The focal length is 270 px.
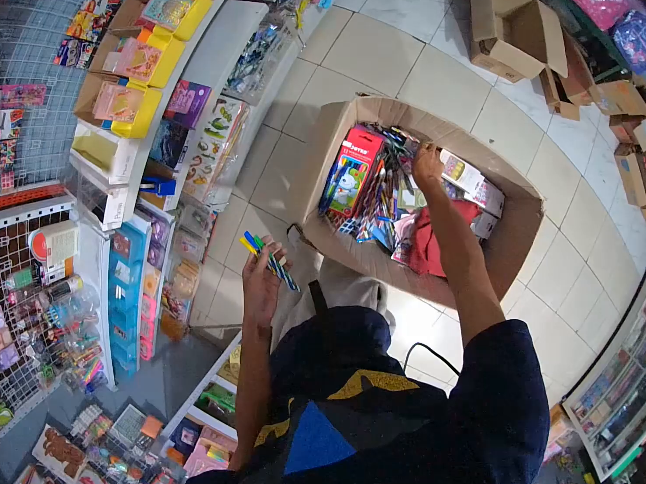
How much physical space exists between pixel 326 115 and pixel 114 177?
61.8 cm

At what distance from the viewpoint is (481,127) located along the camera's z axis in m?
1.086

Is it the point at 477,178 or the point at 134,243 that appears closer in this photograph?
the point at 477,178

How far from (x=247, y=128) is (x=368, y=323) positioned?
99.6cm

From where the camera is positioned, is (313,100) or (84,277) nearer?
(84,277)

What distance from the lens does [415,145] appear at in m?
0.645

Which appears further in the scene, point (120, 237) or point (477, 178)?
point (120, 237)

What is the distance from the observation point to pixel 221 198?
1.243 m

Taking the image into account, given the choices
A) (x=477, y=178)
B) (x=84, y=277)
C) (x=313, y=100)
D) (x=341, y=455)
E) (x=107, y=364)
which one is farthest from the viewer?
(x=313, y=100)

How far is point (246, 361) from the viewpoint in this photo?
0.412 metres

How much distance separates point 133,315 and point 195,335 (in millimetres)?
706

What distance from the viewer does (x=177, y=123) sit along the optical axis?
819 mm

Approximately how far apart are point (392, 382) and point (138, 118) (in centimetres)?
79.5

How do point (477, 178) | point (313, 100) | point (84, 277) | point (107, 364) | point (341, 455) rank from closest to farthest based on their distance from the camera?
1. point (341, 455)
2. point (477, 178)
3. point (84, 277)
4. point (107, 364)
5. point (313, 100)

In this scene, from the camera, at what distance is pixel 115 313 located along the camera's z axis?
2.852 ft

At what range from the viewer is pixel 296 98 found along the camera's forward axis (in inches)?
46.29

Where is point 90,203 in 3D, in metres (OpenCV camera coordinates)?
(-0.704, -0.128, 0.583)

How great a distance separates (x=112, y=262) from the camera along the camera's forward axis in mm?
830

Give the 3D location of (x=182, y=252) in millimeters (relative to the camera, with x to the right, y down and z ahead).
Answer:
(-750, 52, 1299)

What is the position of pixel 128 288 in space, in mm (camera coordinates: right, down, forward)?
(-743, 172, 819)

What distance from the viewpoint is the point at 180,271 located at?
133.3 centimetres

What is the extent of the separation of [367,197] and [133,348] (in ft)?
3.984

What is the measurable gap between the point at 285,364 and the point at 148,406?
111.5 cm
